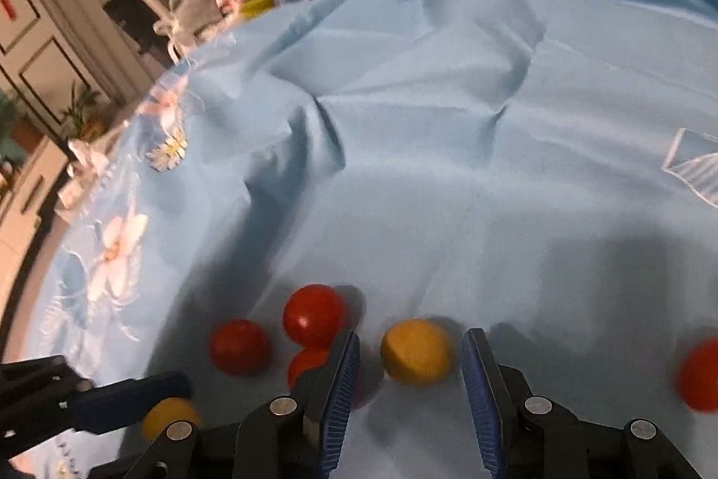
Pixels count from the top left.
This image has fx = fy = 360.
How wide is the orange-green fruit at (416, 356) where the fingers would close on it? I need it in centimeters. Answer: around 2.6 centimeters
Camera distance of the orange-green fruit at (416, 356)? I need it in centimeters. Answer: around 12.0 centimeters
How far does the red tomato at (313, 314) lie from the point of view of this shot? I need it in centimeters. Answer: around 13.7 centimeters
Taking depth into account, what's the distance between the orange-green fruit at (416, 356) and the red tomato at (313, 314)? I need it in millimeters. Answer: around 46 millimeters
